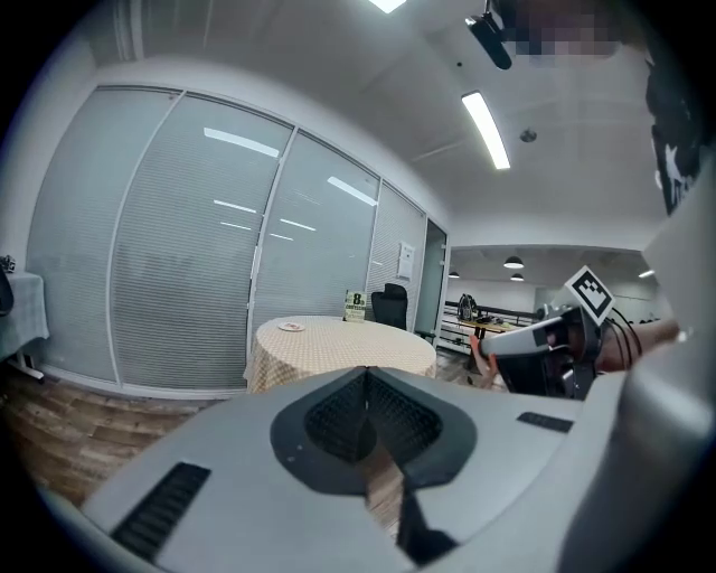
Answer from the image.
(1) Camera-wise, the plate at [291, 327] or the spot at [263, 216], which is closer?
1) the spot at [263, 216]
2) the plate at [291, 327]
Solution: 2) the plate at [291, 327]
(2) Camera-wise, the spot at [482, 171] or the spot at [312, 345], which is closer?
1) the spot at [312, 345]
2) the spot at [482, 171]
Solution: 1) the spot at [312, 345]
(3) Camera-wise, the spot at [236, 151] or the spot at [473, 281], which is closer?
1) the spot at [236, 151]
2) the spot at [473, 281]
Solution: 1) the spot at [236, 151]
(4) Camera-wise, the spot at [308, 176] or the spot at [418, 285], which is closer?
1) the spot at [418, 285]
2) the spot at [308, 176]
Solution: 2) the spot at [308, 176]
(5) need distance the spot at [418, 285] to the spot at [236, 151]
1) 1.28m
2) 2.67m
3) 1.85m
Solution: 2) 2.67m
(6) How far is the spot at [473, 281] from the plate at [291, 327]?
1) 6.20m
2) 3.57m
Solution: 1) 6.20m
(7) Distance of the spot at [263, 216] relative to the spot at [312, 345]?
1) 2.14m
2) 1.03m
Solution: 2) 1.03m
